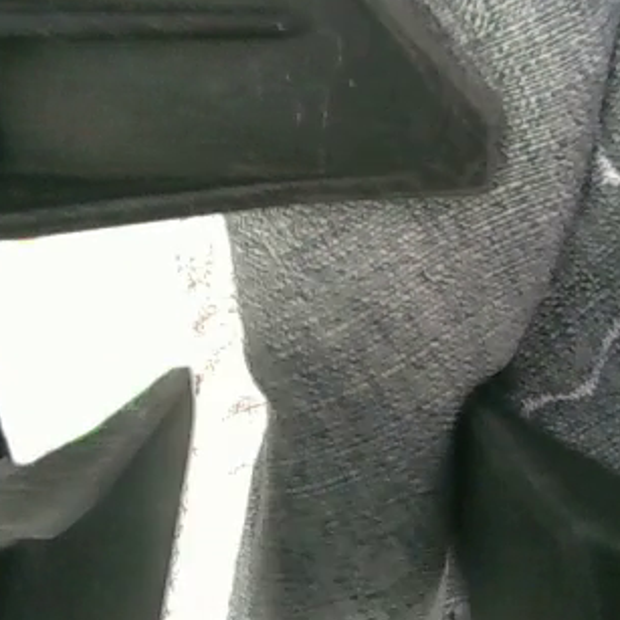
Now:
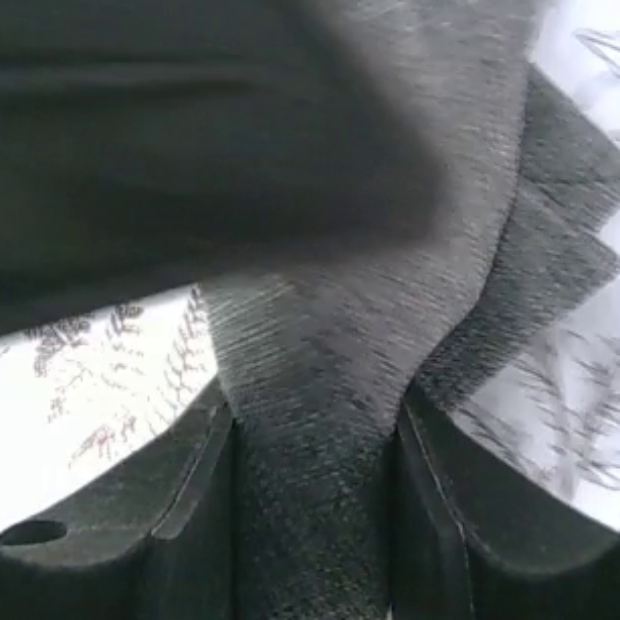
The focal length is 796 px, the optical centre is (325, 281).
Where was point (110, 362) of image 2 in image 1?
hidden
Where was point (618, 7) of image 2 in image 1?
out of view
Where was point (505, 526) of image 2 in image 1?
on the gripper
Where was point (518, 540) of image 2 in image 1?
on the gripper
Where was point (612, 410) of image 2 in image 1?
out of view
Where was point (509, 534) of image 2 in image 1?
on the gripper
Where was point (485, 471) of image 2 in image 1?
on the gripper
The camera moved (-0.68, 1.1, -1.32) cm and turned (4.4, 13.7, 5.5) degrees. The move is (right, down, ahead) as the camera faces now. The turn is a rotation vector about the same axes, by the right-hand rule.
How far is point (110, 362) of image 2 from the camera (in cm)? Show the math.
In image 1: hidden, so can't triangulate
Depth: about 19.6 cm
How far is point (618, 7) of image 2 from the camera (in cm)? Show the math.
In image 1: out of view, so can't triangulate
Depth: about 12.5 cm
